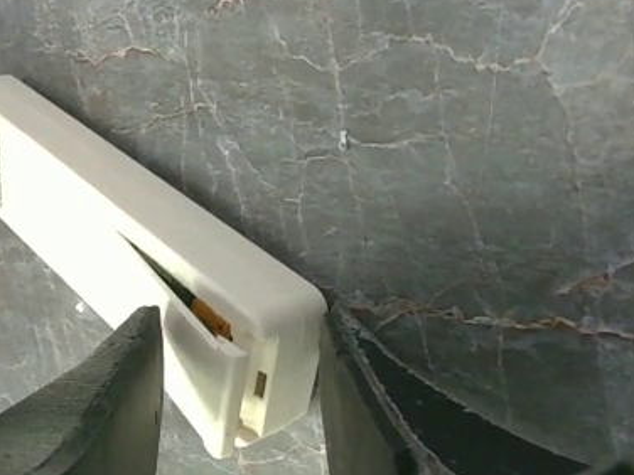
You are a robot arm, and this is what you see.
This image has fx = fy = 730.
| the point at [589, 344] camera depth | 11.6 cm |
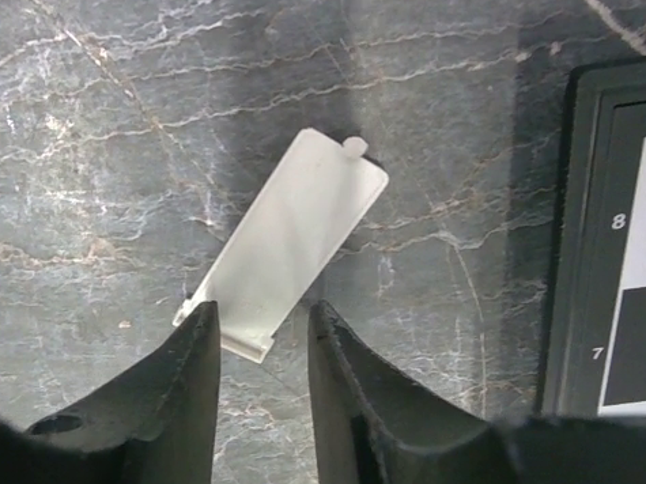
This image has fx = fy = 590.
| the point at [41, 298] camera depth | 14.5 cm |
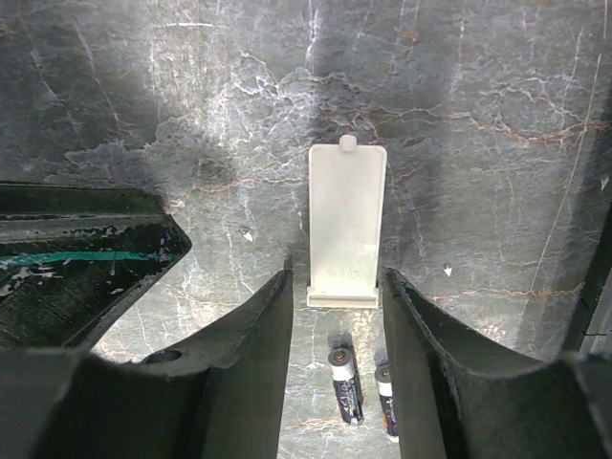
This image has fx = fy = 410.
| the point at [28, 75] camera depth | 12.4 cm |
